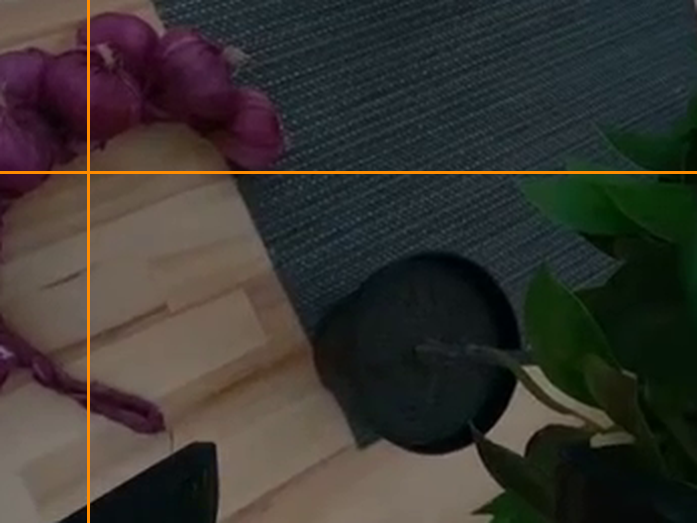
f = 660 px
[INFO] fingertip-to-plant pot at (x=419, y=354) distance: 0.29 m.
